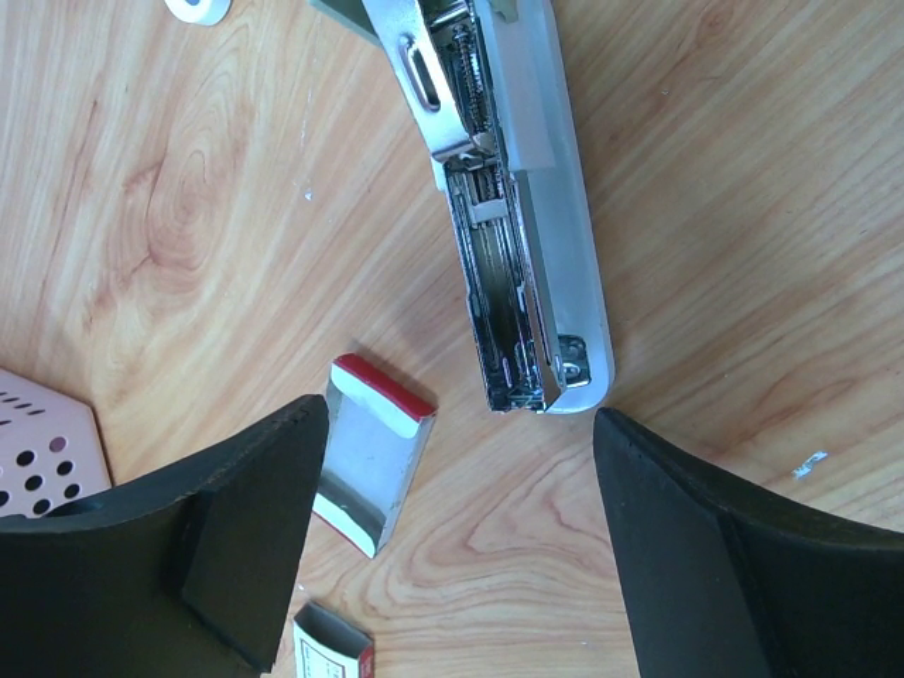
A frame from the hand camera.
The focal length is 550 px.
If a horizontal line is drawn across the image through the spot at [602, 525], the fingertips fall above it.
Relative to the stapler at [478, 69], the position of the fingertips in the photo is lower.
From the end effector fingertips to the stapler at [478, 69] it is 3.3 inches.
